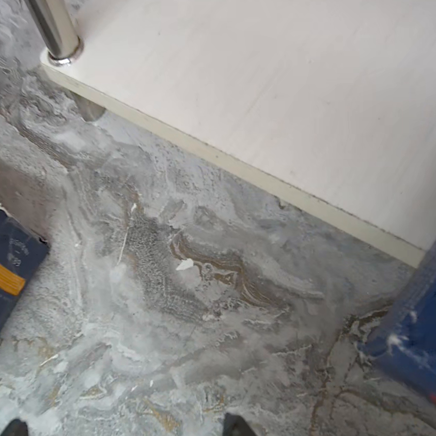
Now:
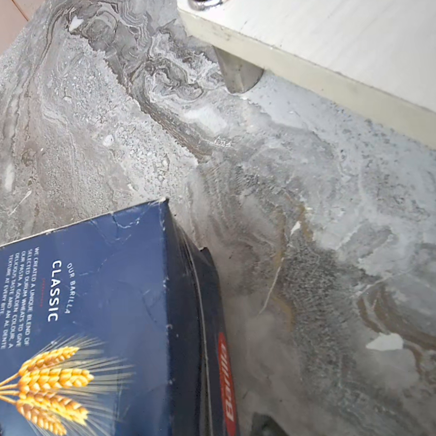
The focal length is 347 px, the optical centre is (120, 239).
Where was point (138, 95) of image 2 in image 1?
[16, 123]
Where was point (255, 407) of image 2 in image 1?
[119, 323]
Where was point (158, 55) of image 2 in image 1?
[29, 92]
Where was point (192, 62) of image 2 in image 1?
[56, 98]
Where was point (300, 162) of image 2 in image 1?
[133, 166]
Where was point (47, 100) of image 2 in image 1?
out of view
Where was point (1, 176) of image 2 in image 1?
out of view
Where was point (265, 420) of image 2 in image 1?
on the gripper
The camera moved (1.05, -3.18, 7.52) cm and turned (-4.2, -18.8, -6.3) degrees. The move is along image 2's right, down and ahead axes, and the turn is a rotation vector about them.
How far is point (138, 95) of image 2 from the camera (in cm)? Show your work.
Match in image 1: (16, 123)
Lens distortion: small, but non-square pixels can throw off triangulation
Depth by eye ≈ 28.3 cm
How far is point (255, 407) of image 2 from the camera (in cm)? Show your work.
Match in image 1: (119, 323)
Lens distortion: small, but non-square pixels can throw off triangulation
Depth by eye ≈ 16.2 cm
